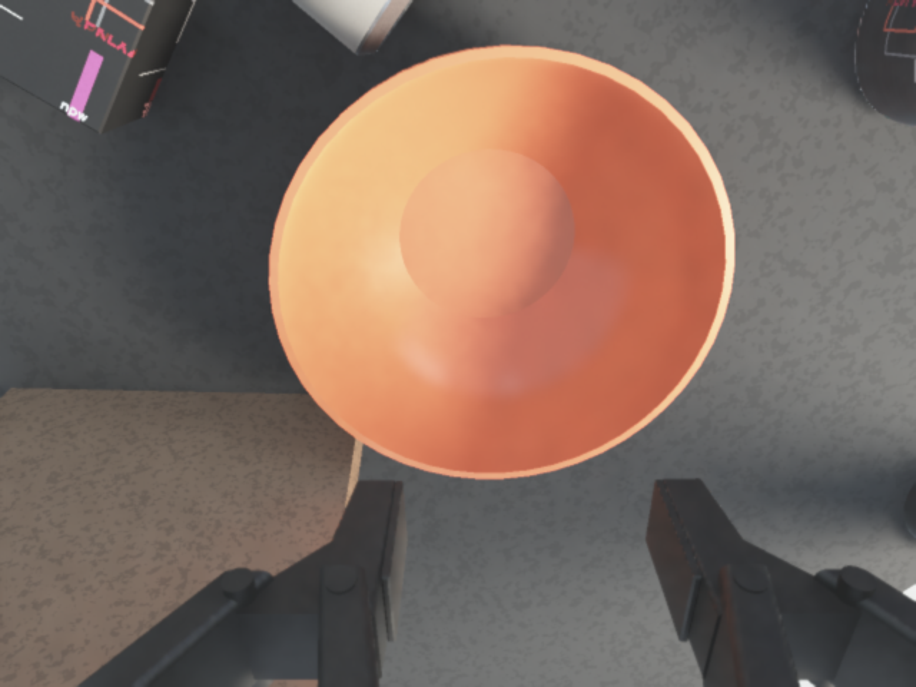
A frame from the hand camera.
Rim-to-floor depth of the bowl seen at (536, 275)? ~6.5cm
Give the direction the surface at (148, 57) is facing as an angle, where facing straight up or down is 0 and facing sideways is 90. ~90°
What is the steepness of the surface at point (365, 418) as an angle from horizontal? ~85°
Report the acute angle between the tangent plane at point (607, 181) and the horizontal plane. ~42°
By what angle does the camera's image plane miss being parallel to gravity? ~61°
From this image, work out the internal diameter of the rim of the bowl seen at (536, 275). ~15.6cm
